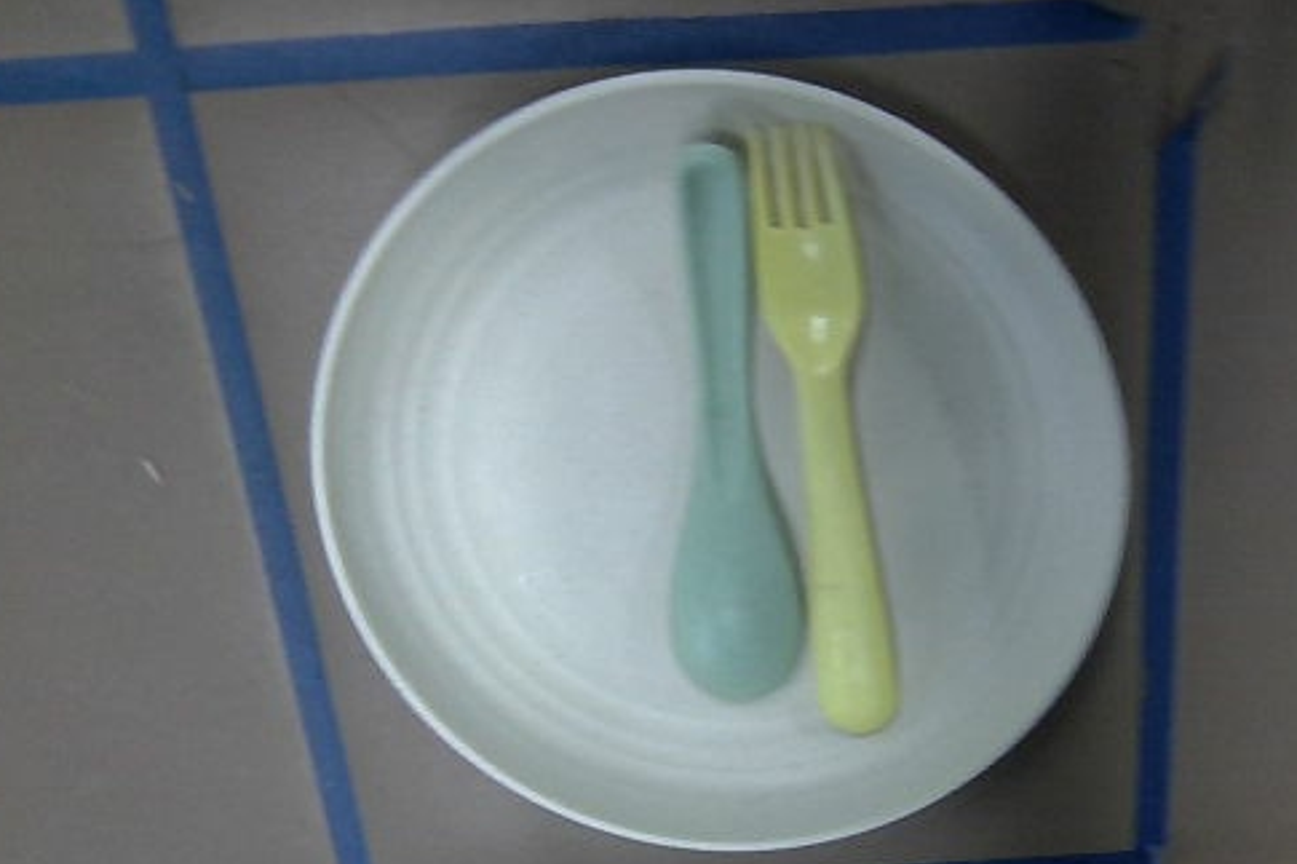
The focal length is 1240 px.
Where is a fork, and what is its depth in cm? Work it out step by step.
Location: (808, 276)
Opposite edges: (787, 127), (874, 731)
Span in the image = sqrt((874 - 787)^2 + (731 - 127)^2) = 610 px
True span: about 15.6 cm
Distance = focal length * true span / span in the image = 1240 * 15.6 / 610 = 31.7 cm
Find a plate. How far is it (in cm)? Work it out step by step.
Location: (506, 397)
Opposite edges: (314, 460), (1127, 460)
Span in the image = 1127 - 314 = 813 px
True span: about 20.3 cm
Distance = focal length * true span / span in the image = 1240 * 20.3 / 813 = 31.0 cm
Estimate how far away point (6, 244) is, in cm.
29.7
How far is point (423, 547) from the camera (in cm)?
32.4
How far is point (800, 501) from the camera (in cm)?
32.9
